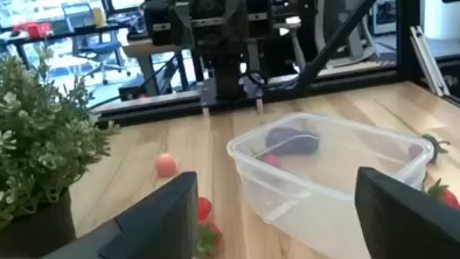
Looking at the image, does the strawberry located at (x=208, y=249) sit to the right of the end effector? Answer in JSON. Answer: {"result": false}
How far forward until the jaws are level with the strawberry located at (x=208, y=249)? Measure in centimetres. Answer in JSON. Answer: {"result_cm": 19.6}
